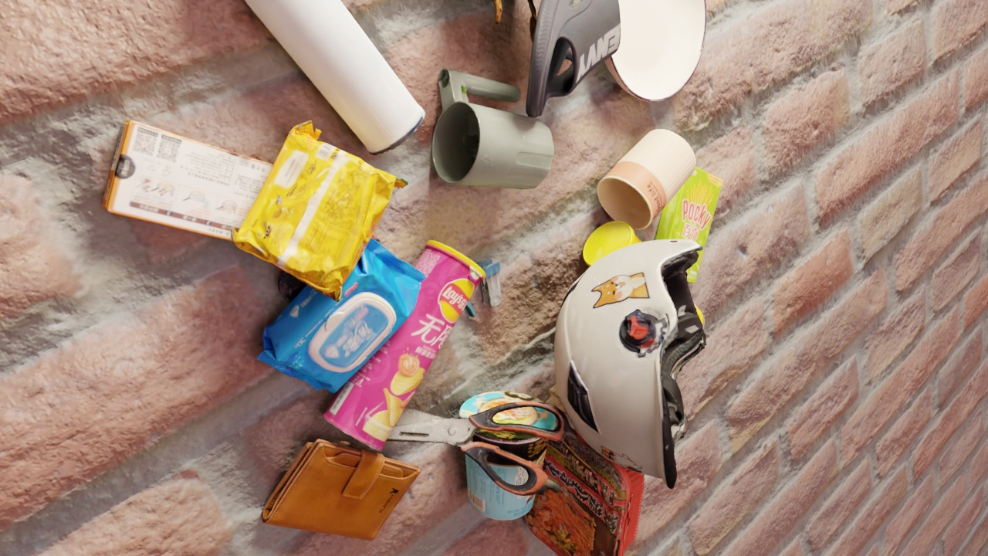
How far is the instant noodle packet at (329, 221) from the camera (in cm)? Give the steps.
Edge pixels: (351, 154), (282, 270)
True span across the view ≈ 11.8 cm
Span in pixels = √((351 − 282)² + (270 − 154)²) = 135 px
Focal length ≈ 710 px
Depth = focal length × true span ÷ span in pixels = 710 × 11.8 ÷ 135 = 62.1 cm
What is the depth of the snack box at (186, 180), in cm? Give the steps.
Edge pixels: (112, 164), (251, 207)
True span across the view ≈ 12.5 cm
Span in pixels = √((251 − 112)² + (207 − 164)²) = 145 px
Depth = focal length × true span ÷ span in pixels = 710 × 12.5 ÷ 145 = 61.2 cm
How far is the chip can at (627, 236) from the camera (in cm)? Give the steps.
Edge pixels: (581, 251), (703, 312)
True span across the view ≈ 18.0 cm
Span in pixels = √((703 − 581)² + (312 − 251)²) = 136 px
Depth = focal length × true span ÷ span in pixels = 710 × 18.0 ÷ 136 = 94.0 cm
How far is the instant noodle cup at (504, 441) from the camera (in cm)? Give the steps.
Edge pixels: (510, 391), (510, 520)
True span across the view ≈ 15.1 cm
Span in pixels = 520 − 391 = 129 px
Depth = focal length × true span ÷ span in pixels = 710 × 15.1 ÷ 129 = 83.1 cm
